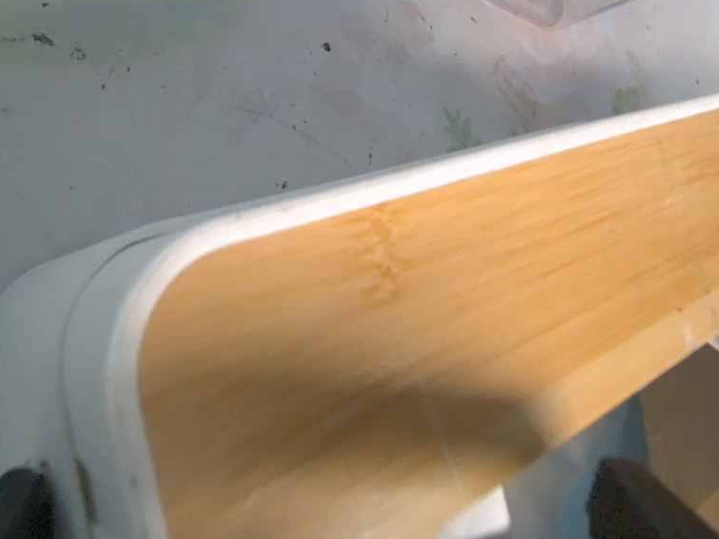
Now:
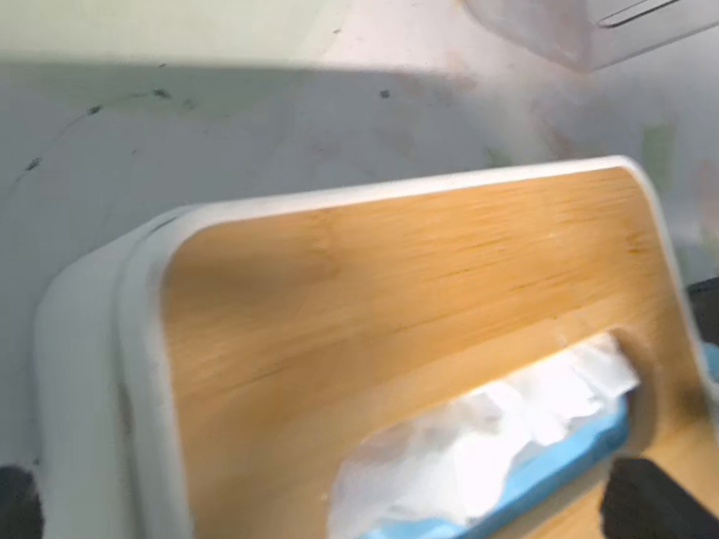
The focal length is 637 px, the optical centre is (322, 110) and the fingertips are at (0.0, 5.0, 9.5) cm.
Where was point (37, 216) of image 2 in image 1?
out of view
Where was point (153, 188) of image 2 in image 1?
[31, 157]
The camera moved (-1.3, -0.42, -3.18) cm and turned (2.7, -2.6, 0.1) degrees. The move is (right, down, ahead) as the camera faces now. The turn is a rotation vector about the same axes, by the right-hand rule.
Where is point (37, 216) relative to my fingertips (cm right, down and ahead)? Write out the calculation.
Same point in image 1: out of view, so can't triangulate
Estimated depth ≈ 16.2 cm
Right of the camera ≈ -7.2 cm
Down from the camera ≈ 2.5 cm
Offset = (right, down, depth) - fingertips = (-7.2, 2.5, 16.2) - (0.0, 5.0, 9.5) = (-7.2, -2.5, 6.7) cm
Between the fingers? no
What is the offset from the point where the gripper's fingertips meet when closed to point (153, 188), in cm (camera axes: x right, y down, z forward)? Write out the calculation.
Same point in image 1: (31, 157)
Lens distortion: small
With the camera's turn undone = (31, 157) rotated by (-2.7, 2.6, -0.1) degrees = (64, 187)
Disparity in x = 64 - 153 = -89 px
Pixels from centre = 64 - 322 = -258 px
Depth = (focal length * move right - pixels from centre * move ahead) / disparity = (637 * (-1.3) - (-258) * (-3.18)) / (-89) = (-828.1 - 820.44) / (-89) = -1648.54 / (-89) = 18.5 cm
Right of the camera ≈ -4.9 cm
Down from the camera ≈ 2.1 cm
Offset = (right, down, depth) - fingertips = (-4.9, 2.1, 18.5) - (0.0, 5.0, 9.5) = (-4.9, -2.9, 9.0) cm
Between the fingers? no
